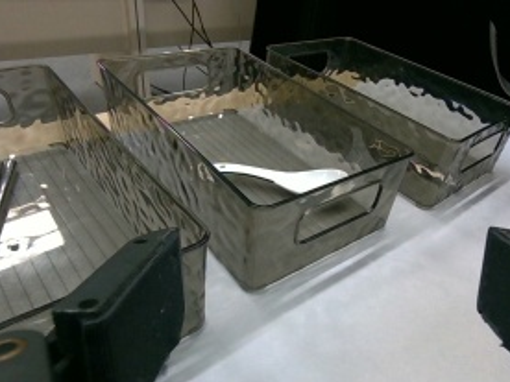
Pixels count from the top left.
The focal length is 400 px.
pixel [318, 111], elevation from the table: 6.2 cm
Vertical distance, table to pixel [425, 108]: 3.3 cm
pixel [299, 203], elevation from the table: 7.4 cm
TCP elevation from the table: 14.3 cm
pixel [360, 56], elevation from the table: 6.0 cm
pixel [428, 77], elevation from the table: 6.8 cm
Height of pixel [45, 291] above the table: 0.0 cm
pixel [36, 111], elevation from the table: 4.2 cm
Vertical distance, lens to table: 21.8 cm
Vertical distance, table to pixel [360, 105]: 6.7 cm
